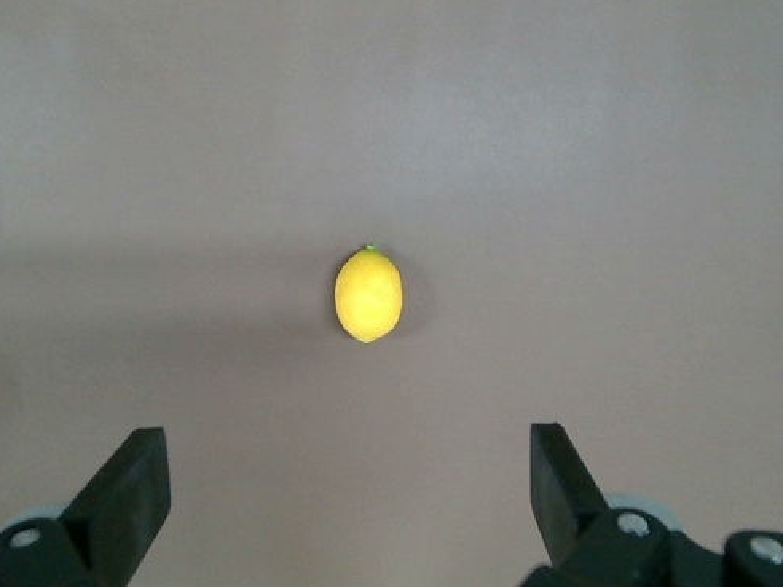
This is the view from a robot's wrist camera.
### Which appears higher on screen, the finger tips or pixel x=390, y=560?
The finger tips.

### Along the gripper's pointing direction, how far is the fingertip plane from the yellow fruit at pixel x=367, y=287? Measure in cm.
Roughly 41.7 centimeters.

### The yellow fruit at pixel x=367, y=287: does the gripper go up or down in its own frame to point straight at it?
Down.

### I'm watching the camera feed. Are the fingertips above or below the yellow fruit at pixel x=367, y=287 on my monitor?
Below.

